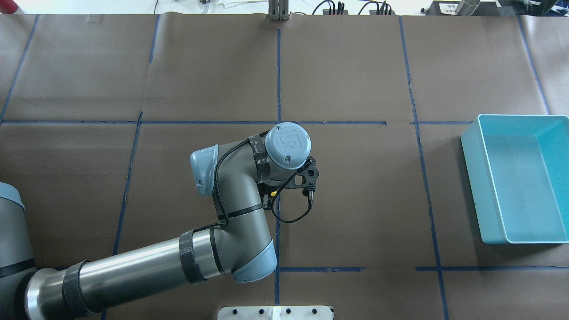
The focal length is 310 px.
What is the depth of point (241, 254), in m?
0.472
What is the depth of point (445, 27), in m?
1.027
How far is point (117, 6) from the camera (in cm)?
119.3
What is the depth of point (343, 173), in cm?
84.8
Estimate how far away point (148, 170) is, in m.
0.843
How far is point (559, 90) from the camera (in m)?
0.941
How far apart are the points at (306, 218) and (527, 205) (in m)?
0.583
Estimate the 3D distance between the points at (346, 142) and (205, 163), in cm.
50.8
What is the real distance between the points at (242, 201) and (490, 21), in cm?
107.3
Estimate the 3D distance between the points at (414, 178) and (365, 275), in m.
0.291
